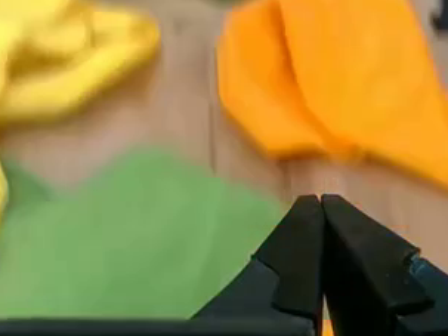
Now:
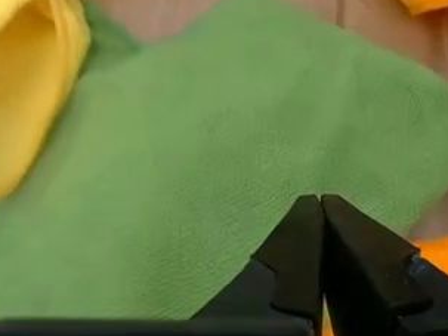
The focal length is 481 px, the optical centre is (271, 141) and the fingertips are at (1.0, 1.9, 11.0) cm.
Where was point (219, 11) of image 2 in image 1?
[116, 167]
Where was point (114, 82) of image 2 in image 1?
[30, 226]
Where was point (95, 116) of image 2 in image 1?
[14, 256]
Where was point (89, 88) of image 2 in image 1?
[8, 233]
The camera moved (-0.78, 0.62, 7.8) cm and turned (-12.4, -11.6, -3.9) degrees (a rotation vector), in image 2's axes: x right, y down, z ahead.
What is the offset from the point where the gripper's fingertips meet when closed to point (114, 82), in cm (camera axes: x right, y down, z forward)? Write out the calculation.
Same point in image 1: (30, 226)
Lens distortion: small, but the parallax is too slight for a reliable depth
Estimated depth ~ 22.6 cm
Right of the camera = (x - centre x) * depth / focal length = (114 - 271) * 22.6 / 481 = -7.4 cm
Down from the camera = (y - centre y) * depth / focal length = (82 - 141) * 22.6 / 481 = -2.8 cm
Offset = (right, down, depth) - fingertips = (-7.4, -2.8, 22.6) - (1.0, 1.9, 11.0) = (-8.4, -4.7, 11.6) cm
If I closed now, would that point be between the fingertips? no
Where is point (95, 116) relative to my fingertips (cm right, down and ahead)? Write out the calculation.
Same point in image 1: (14, 256)
Lens distortion: small
With the camera's turn undone = (14, 256) rotated by (12.4, 11.6, 3.9) degrees = (130, 132)
Parallax in x = 130 - 95 = 35 px
Pixels from centre = 130 - 271 = -141 px
Depth = (focal length * move right - pixels from centre * move ahead) / parallax = (481 * (-0.78) - (-141) * 7.8) / 35 = (-375.18 - (-1099.8)) / 35 = 724.62 / 35 = 20.7 cm
Right of the camera = (x - centre x) * depth / focal length = (95 - 271) * 20.7 / 481 = -7.6 cm
Down from the camera = (y - centre y) * depth / focal length = (116 - 141) * 20.7 / 481 = -1.1 cm
Offset = (right, down, depth) - fingertips = (-7.6, -1.1, 20.7) - (1.0, 1.9, 11.0) = (-8.6, -3.0, 9.7) cm
If I closed now, would that point be between the fingertips? no
